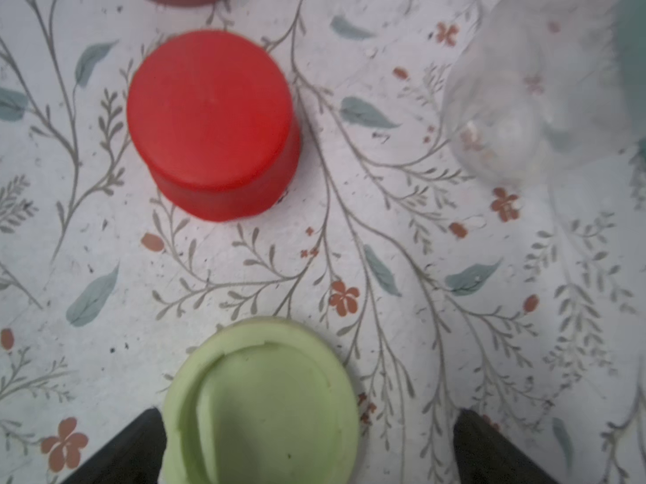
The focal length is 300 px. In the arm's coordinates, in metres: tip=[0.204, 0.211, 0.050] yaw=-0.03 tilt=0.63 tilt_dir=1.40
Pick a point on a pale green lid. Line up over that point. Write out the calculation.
Pale green lid: at (263, 421)
Where the gripper would land: (303, 395)
Offset right in the image ~ -0.017 m
Offset up in the image ~ -0.011 m
Image right, in the arm's axes = (cos(yaw), sin(yaw)) = (cos(-0.03), sin(-0.03)) = (1.000, -0.030)
Image up, in the arm's axes = (-sin(yaw), cos(yaw)) = (0.030, 1.000)
Move = offset right * image right + offset up * image up = -0.017 * (1.000, -0.030) + (-0.011) * (0.030, 1.000) = (-0.017, -0.010) m
New position = tip + move = (0.204, 0.211) + (-0.017, -0.010) = (0.187, 0.201) m
Length of the move = sqrt((-0.017)**2 + (-0.010)**2) = 0.01972 m
Lined up already (within 0.02 m)? 0.01972 < 0.02, so yes
